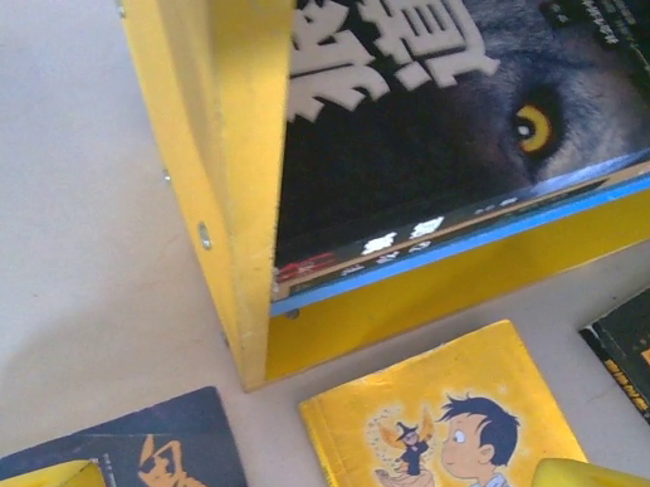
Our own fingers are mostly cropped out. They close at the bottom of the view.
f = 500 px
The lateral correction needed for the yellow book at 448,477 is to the right.
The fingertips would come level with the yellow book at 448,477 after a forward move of six inches.
